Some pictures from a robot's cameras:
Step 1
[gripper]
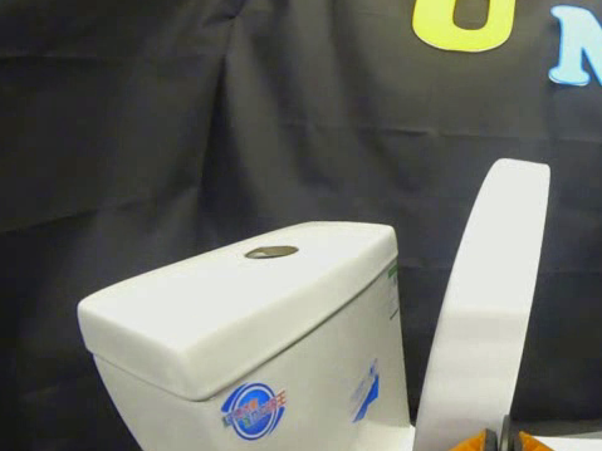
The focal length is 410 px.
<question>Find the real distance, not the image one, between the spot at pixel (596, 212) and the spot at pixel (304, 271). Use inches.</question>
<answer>35.0 inches</answer>
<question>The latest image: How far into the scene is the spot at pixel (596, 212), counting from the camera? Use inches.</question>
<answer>31.6 inches</answer>
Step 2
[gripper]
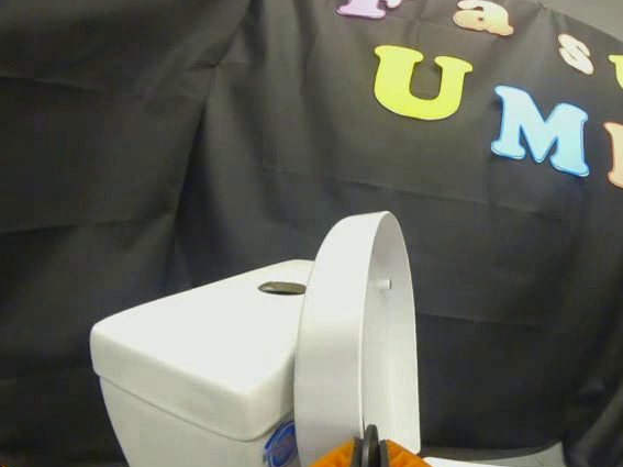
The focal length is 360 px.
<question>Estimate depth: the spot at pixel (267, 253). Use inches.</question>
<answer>39.3 inches</answer>
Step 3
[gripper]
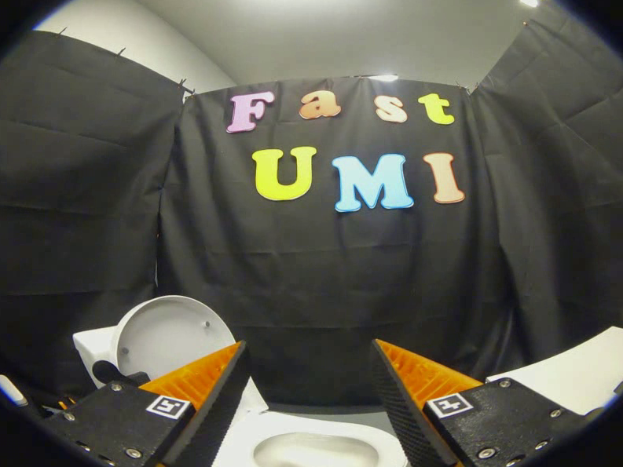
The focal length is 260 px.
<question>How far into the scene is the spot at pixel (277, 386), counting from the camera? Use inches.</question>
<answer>38.6 inches</answer>
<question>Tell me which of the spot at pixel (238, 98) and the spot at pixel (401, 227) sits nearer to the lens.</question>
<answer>The spot at pixel (401, 227)</answer>
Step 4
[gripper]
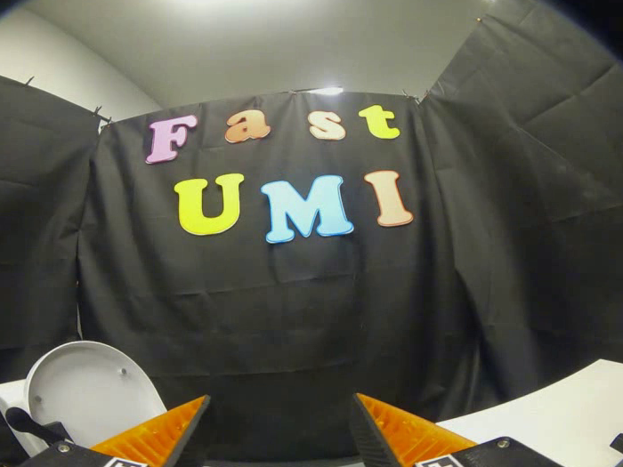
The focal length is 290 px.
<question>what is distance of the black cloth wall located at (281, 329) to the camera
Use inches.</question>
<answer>38.8 inches</answer>
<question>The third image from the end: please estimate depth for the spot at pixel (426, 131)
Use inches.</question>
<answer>39.3 inches</answer>
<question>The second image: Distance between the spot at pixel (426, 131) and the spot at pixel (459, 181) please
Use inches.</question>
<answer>8.0 inches</answer>
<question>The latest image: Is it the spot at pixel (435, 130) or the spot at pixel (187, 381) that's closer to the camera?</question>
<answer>The spot at pixel (187, 381)</answer>
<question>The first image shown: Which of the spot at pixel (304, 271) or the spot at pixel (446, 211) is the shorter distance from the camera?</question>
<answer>The spot at pixel (304, 271)</answer>
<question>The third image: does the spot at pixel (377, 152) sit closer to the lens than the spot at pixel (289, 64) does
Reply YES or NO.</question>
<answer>YES</answer>
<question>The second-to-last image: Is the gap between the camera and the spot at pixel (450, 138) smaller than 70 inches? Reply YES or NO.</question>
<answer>YES</answer>
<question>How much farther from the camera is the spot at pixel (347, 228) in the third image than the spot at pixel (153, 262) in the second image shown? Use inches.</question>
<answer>5.9 inches</answer>
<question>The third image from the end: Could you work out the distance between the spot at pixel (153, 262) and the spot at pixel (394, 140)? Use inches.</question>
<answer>30.5 inches</answer>
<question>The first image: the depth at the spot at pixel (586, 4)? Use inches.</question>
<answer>32.5 inches</answer>
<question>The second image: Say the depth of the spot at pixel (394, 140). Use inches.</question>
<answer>39.6 inches</answer>
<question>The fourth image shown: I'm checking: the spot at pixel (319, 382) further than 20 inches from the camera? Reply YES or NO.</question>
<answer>YES</answer>
